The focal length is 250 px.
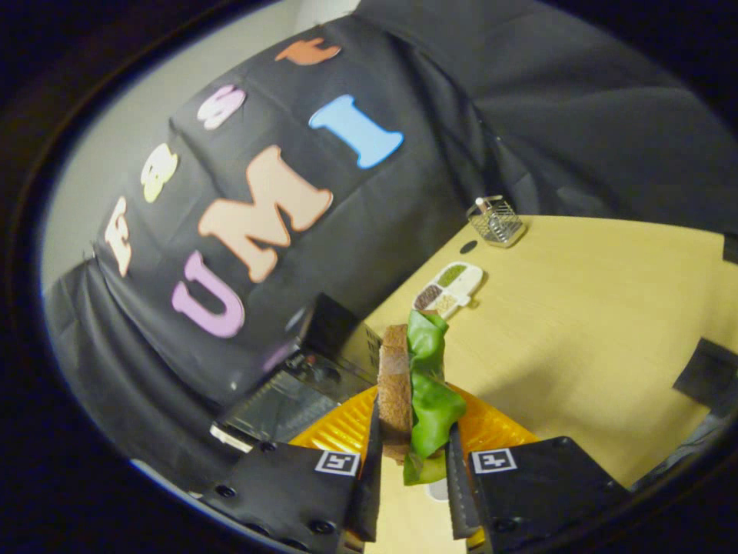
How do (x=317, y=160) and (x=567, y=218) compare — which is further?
(x=317, y=160)

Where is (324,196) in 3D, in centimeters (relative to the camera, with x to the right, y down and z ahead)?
(-13.5, -26.4, 69.0)

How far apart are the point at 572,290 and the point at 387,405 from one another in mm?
315

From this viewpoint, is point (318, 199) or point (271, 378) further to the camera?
point (318, 199)

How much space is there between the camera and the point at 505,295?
366 mm

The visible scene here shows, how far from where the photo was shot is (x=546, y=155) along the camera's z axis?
572mm

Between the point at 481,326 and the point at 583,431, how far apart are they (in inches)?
9.84

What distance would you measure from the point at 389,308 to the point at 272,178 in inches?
22.07

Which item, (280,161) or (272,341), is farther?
(272,341)

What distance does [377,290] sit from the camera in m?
0.770

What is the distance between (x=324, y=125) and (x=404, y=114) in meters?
0.248

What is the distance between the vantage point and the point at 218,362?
84.1 cm

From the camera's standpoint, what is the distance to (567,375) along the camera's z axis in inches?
7.14

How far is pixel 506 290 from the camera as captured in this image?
14.70 inches

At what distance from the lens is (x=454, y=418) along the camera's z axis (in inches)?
3.24

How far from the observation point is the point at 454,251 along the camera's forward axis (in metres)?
0.658

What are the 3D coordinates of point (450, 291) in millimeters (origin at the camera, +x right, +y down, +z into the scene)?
(162, 32, 481)
